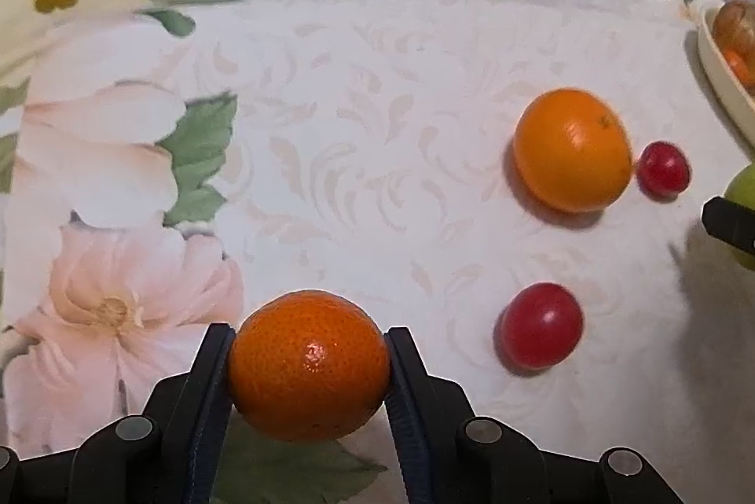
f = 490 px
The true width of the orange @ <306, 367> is 3 cm.
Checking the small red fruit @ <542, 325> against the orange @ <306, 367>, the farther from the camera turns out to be the small red fruit.
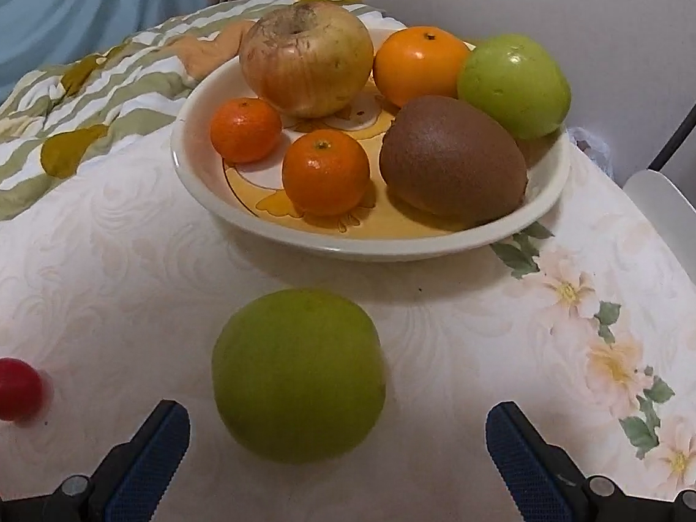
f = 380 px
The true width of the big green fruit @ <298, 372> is 5 cm.
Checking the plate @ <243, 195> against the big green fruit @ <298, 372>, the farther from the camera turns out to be the plate.
